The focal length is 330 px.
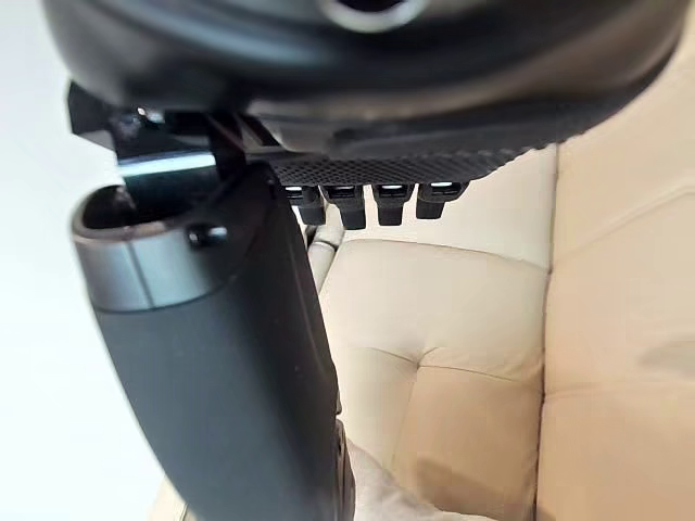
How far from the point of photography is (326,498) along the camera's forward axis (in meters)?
0.072

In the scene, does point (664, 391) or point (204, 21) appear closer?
point (204, 21)

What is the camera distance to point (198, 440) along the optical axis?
0.182 ft

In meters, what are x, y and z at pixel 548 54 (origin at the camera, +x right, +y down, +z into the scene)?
(0.025, -0.027, 0.041)

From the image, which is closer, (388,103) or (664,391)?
(388,103)

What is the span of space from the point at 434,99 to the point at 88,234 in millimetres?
51

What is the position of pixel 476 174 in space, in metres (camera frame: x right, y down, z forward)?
(0.029, -0.022, 0.079)

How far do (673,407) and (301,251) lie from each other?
1.379 ft

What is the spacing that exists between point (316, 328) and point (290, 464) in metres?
0.026

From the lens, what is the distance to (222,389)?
0.053m

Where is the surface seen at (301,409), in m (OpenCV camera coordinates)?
(-0.010, 0.027, 0.062)

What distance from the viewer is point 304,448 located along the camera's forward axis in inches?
2.47

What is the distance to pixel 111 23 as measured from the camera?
3.9cm

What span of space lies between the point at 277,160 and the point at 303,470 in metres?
0.062

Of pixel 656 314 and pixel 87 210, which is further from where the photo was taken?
pixel 656 314

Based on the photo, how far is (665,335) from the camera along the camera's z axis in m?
0.345

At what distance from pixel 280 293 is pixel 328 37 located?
39 millimetres

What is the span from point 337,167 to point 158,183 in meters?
0.036

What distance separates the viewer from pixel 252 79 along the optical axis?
0.042 m

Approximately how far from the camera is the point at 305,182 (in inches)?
3.22

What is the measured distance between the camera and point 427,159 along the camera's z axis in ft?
0.231
